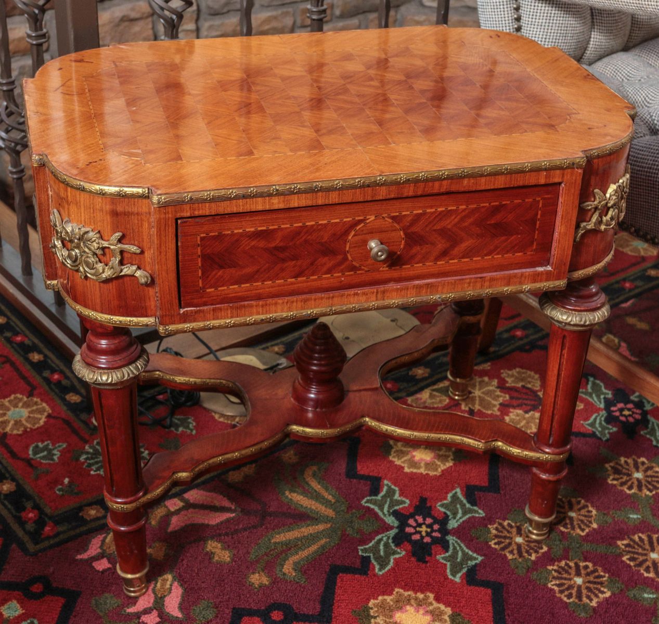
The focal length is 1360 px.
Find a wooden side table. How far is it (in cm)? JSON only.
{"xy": [320, 230], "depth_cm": 144.5}
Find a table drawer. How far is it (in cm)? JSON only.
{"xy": [346, 242], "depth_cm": 146.1}
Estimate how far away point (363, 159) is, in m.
1.450
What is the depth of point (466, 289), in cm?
152.6
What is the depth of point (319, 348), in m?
1.799
